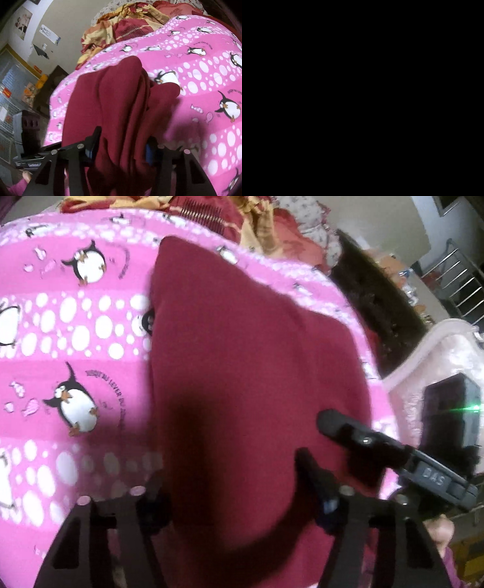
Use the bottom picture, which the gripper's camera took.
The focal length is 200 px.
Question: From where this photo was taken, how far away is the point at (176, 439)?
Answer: 3.6 inches

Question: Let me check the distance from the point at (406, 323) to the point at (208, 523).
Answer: 44.8 inches

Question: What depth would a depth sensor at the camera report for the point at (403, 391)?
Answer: 19.1 inches

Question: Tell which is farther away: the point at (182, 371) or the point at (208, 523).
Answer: the point at (182, 371)

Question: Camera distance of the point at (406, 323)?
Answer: 28.1 inches

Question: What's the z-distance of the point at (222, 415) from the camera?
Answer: 3.7 inches

